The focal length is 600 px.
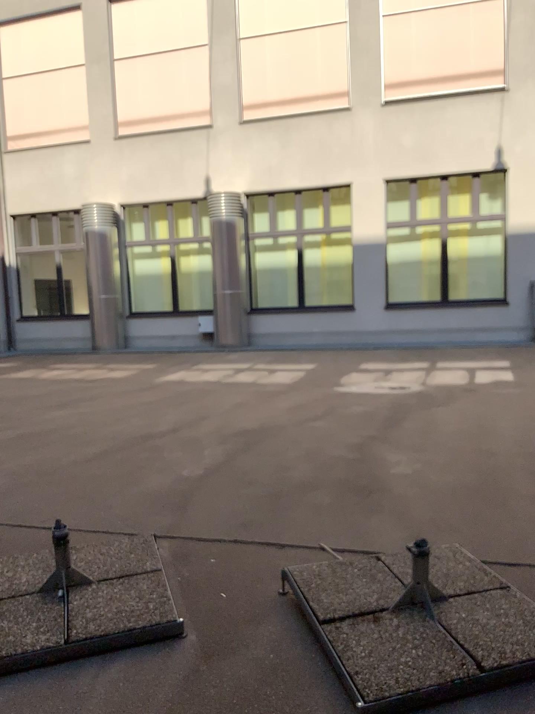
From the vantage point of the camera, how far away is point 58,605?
239 centimetres

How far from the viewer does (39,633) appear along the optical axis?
88.7 inches

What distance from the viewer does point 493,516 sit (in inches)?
131

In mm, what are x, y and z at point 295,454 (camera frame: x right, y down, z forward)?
(214, 795, 4805)

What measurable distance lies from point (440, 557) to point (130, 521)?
5.75 feet

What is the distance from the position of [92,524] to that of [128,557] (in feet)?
2.54

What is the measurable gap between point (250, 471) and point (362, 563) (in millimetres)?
1870

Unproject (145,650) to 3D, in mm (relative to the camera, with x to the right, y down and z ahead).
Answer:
(-462, 1100, 2246)

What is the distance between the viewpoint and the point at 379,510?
3.47 m

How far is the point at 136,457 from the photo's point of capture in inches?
189

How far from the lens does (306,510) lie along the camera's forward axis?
3533 millimetres

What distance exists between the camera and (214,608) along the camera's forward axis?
247 centimetres

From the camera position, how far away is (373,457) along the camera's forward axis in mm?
4621

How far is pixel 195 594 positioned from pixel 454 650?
1.09 meters

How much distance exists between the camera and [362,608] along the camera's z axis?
2.28m

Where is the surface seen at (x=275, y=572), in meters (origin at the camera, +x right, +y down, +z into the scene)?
(0.03, 0.99, 2.75)
